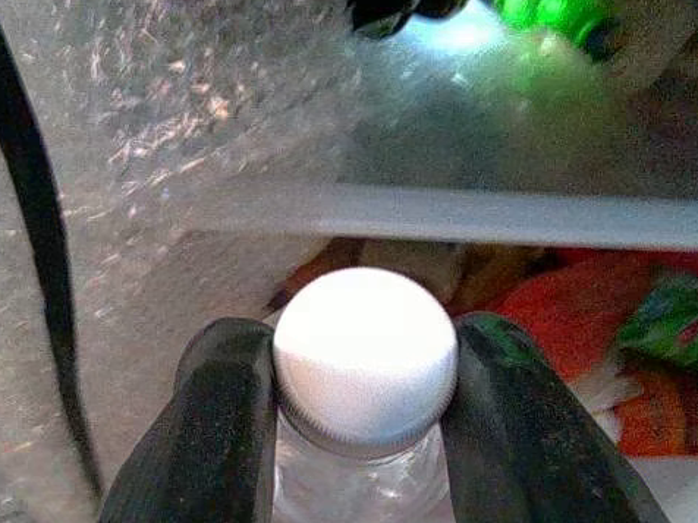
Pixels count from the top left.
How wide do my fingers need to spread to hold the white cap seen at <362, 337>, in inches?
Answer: My estimate is 1.1 inches.
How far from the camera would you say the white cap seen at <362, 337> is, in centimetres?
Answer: Roughly 8.9 centimetres from the viewpoint.
